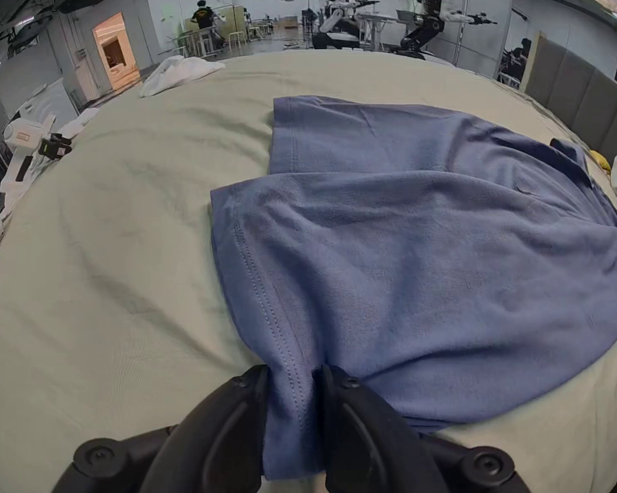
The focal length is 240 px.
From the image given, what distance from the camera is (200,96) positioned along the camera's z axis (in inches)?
13.49

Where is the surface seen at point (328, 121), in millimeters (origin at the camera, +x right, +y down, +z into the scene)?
(25, -154, 267)

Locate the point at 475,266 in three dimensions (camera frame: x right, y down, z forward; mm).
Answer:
(132, 12, 158)

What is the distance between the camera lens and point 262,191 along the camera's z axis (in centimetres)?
18.6

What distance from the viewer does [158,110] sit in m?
0.332

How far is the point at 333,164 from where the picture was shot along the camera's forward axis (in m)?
0.220

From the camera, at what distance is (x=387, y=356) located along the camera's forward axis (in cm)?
12.5

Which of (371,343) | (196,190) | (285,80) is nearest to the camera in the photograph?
(371,343)

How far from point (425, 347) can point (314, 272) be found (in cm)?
8.6

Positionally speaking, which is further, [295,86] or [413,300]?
[295,86]

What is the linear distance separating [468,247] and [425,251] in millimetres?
44

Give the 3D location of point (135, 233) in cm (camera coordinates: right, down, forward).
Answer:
(-13.3, -1.4, 15.2)

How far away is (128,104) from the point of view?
0.442 m

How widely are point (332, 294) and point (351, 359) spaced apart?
0.041m

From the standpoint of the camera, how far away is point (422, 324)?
135mm

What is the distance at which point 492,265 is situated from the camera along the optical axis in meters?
0.158

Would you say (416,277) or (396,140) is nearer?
(416,277)

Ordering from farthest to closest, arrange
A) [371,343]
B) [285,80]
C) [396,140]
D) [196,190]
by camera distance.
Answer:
[285,80] > [396,140] > [196,190] > [371,343]

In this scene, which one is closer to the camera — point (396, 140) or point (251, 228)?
point (251, 228)

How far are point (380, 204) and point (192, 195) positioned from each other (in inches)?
5.98

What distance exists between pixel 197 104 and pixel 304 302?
35.6cm

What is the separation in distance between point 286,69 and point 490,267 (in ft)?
1.637

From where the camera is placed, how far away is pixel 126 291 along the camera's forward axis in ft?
0.404
